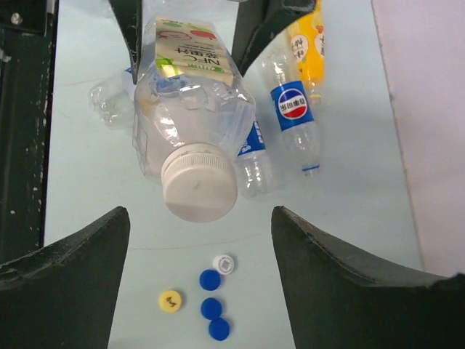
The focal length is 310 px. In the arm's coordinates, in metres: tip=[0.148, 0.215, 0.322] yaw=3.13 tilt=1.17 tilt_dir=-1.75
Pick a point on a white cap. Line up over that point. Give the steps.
White cap: at (198, 174)
Going straight down, the gripper lands at: (189, 215)
Error right in the image ≈ -0.001 m
Error up in the image ≈ 0.017 m
Image right, in the arm's axes = (cos(yaw), sin(yaw)) = (cos(3.13), sin(3.13)) = (-1.000, 0.012)
Image up, in the arm's axes = (-sin(yaw), cos(yaw)) = (-0.012, -1.000)
Move = error right × image right + error up × image up = -0.001 × (-1.000, 0.012) + 0.017 × (-0.012, -1.000) = (0.001, -0.017) m
Goal = tip + move = (0.148, 0.215) + (0.001, -0.017) = (0.149, 0.198) m
Distance to move = √(0.001² + (-0.017)²) = 0.017 m
Already lined up (within 0.02 m)? 0.017 < 0.02, so yes
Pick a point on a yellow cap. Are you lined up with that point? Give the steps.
Yellow cap: at (171, 301)
Going straight down, the gripper lands at: (189, 215)
Error right in the image ≈ 0.074 m, after correcting for the viewing angle (in raw pixels, the point is left of the landing spot)
Error up in the image ≈ -0.082 m
Image right, in the arm's axes = (cos(yaw), sin(yaw)) = (cos(3.13), sin(3.13)) = (-1.000, 0.012)
Image up, in the arm's axes = (-sin(yaw), cos(yaw)) = (-0.012, -1.000)
Move = error right × image right + error up × image up = 0.074 × (-1.000, 0.012) + (-0.082) × (-0.012, -1.000) = (-0.073, 0.083) m
Goal = tip + move = (0.148, 0.215) + (-0.073, 0.083) = (0.075, 0.298) m
Distance to move = √((-0.073)² + 0.083²) = 0.111 m
Lined up (within 0.02 m)? 0.111 ≥ 0.02, so no
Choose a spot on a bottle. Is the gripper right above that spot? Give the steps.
Bottle: at (194, 103)
Going straight down, the gripper lands at: (189, 215)
Error right in the image ≈ 0.002 m
Error up in the image ≈ 0.063 m
Image right, in the arm's axes = (cos(yaw), sin(yaw)) = (cos(3.13), sin(3.13)) = (-1.000, 0.012)
Image up, in the arm's axes = (-sin(yaw), cos(yaw)) = (-0.012, -1.000)
Move = error right × image right + error up × image up = 0.002 × (-1.000, 0.012) + 0.063 × (-0.012, -1.000) = (-0.003, -0.063) m
Goal = tip + move = (0.148, 0.215) + (-0.003, -0.063) = (0.145, 0.152) m
Distance to move = √((-0.003)² + (-0.063)²) = 0.063 m
Lined up (within 0.02 m)? 0.063 ≥ 0.02, so no
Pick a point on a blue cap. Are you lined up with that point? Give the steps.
Blue cap: at (209, 276)
Going straight down, the gripper lands at: (189, 215)
Error right in the image ≈ 0.134 m
Error up in the image ≈ -0.051 m
Image right, in the arm's axes = (cos(yaw), sin(yaw)) = (cos(3.13), sin(3.13)) = (-1.000, 0.012)
Image up, in the arm's axes = (-sin(yaw), cos(yaw)) = (-0.012, -1.000)
Move = error right × image right + error up × image up = 0.134 × (-1.000, 0.012) + (-0.051) × (-0.012, -1.000) = (-0.133, 0.053) m
Goal = tip + move = (0.148, 0.215) + (-0.133, 0.053) = (0.015, 0.268) m
Distance to move = √((-0.133)² + 0.053²) = 0.143 m
Lined up (within 0.02 m)? 0.143 ≥ 0.02, so no
